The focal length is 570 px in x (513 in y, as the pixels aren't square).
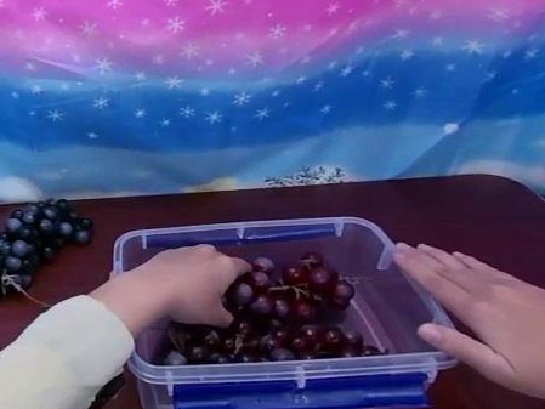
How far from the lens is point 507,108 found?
2.634ft

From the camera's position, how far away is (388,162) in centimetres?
81.5

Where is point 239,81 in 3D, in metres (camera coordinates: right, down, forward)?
(-0.029, -0.139, 0.596)

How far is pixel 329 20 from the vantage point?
0.576 m

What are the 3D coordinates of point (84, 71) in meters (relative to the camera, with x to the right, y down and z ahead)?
(-0.179, -0.146, 0.543)

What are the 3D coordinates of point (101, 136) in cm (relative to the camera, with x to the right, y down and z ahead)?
(-18.4, -8.2, 62.3)

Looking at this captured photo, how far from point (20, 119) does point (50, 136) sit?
0.042 metres

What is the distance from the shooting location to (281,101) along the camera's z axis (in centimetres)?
64.9

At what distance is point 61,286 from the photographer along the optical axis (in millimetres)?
627

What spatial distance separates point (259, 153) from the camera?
0.720m

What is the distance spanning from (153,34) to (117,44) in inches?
1.45

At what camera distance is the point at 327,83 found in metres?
0.675

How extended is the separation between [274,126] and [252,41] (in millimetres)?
149

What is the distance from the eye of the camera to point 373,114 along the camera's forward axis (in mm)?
754

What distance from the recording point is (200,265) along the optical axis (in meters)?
0.502
